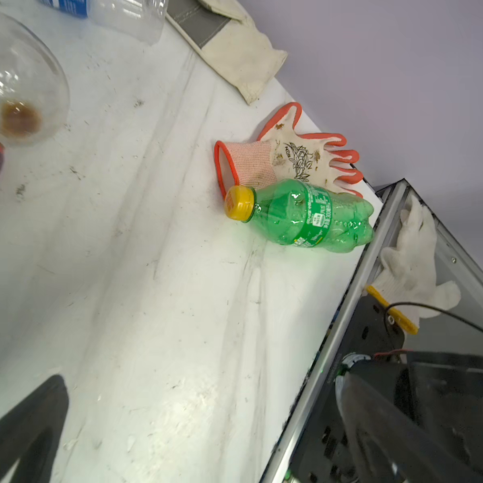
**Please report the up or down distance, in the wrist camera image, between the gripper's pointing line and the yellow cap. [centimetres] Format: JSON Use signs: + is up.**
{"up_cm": 0.6}

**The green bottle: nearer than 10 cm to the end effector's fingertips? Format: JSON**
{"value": false}

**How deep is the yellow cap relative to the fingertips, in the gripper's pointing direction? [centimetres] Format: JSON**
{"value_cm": 17.1}

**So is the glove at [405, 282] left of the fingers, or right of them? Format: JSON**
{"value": "right"}

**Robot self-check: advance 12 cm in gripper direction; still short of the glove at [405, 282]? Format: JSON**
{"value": true}

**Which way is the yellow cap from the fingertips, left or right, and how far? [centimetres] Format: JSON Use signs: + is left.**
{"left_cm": -3.2}

